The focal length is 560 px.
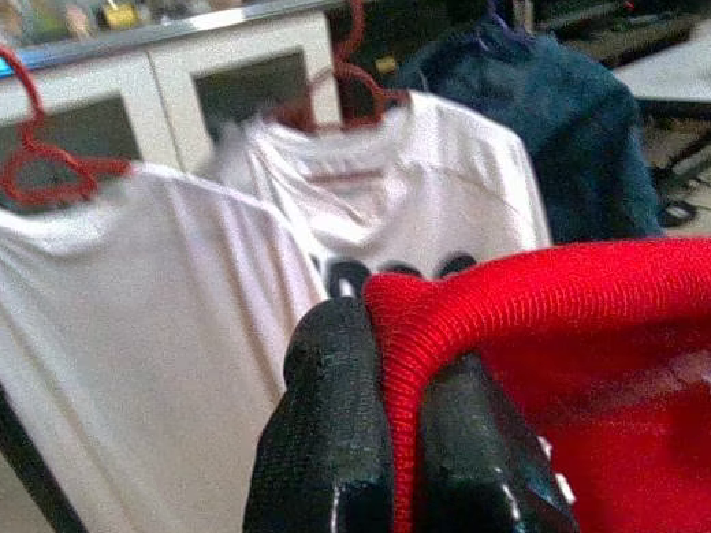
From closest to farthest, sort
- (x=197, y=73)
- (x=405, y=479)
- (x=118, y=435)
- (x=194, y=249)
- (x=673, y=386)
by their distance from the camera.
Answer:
(x=405, y=479), (x=673, y=386), (x=194, y=249), (x=118, y=435), (x=197, y=73)

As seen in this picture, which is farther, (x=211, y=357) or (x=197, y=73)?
(x=197, y=73)

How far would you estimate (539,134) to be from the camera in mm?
623

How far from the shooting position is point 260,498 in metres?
0.058

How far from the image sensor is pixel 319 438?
0.190 ft

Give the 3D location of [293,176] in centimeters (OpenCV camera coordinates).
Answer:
(-6.5, -9.3, 57.9)

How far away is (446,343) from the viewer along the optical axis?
0.068 meters

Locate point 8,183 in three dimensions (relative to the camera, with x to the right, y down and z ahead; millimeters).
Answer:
(-269, -64, 421)

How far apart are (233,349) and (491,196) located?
299 mm

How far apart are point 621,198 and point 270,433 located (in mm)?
651

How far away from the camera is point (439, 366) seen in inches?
2.67

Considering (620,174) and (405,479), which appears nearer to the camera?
(405,479)

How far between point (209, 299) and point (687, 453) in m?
0.378

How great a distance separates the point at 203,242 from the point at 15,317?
0.204 m

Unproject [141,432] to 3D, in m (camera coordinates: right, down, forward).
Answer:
(-0.215, 0.167, 0.546)

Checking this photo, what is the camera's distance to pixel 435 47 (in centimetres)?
71.2

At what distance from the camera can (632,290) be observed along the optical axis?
78mm

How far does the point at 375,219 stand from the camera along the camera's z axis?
0.590 metres

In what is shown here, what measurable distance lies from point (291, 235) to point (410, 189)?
0.208 meters

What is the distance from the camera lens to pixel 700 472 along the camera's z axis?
0.390 feet

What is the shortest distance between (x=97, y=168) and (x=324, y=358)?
1.290ft

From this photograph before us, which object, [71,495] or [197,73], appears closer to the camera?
[71,495]

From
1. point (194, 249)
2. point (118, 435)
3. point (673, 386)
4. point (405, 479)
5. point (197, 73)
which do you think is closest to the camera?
point (405, 479)
